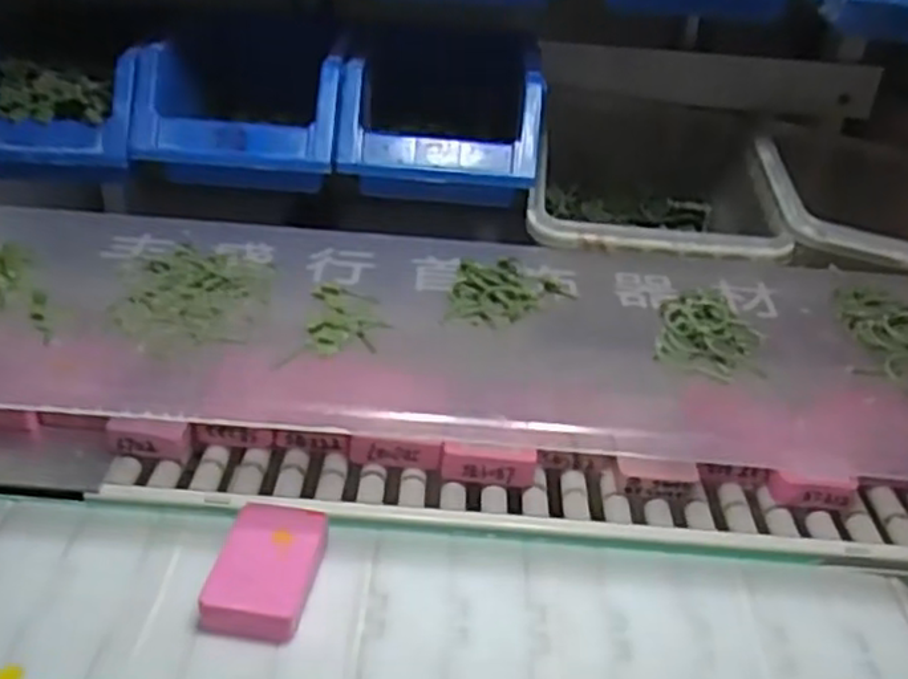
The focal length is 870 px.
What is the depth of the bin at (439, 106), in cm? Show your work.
Endpoints: (339, 114), (541, 114)
Actual size ≈ 13.2 cm
Size in pixels = 541 − 339 = 202 px
Distance = focal length × actual size ÷ size in pixels = 870 × 13.2 ÷ 202 = 56.9 cm
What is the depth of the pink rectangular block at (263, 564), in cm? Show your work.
Endpoints: (286, 507), (239, 636)
Actual size ≈ 6.6 cm
Size in pixels = √((286 − 239)² + (636 − 507)²) = 137 px
Distance = focal length × actual size ÷ size in pixels = 870 × 6.6 ÷ 137 = 41.9 cm
